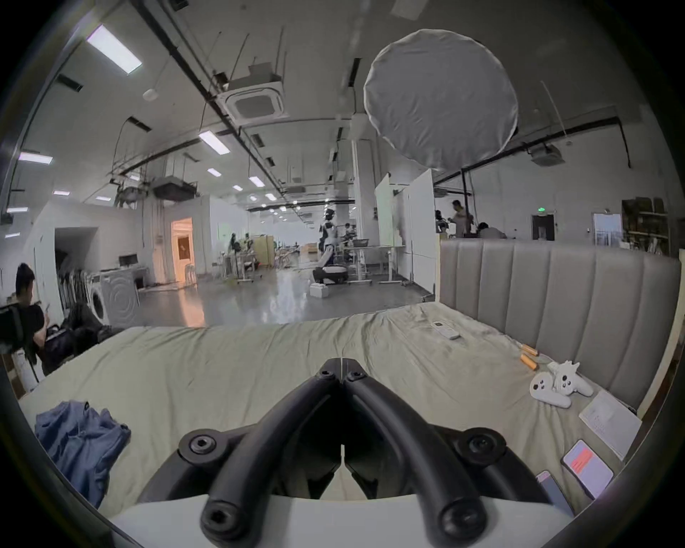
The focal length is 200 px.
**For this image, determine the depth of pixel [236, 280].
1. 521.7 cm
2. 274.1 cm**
1

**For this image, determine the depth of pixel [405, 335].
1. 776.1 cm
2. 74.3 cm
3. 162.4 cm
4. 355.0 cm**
2

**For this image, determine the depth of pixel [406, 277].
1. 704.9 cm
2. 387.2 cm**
2

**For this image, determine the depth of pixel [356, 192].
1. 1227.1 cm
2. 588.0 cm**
2

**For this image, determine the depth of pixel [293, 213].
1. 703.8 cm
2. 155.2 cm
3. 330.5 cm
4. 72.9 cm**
1

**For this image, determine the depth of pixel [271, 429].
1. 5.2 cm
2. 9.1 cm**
1

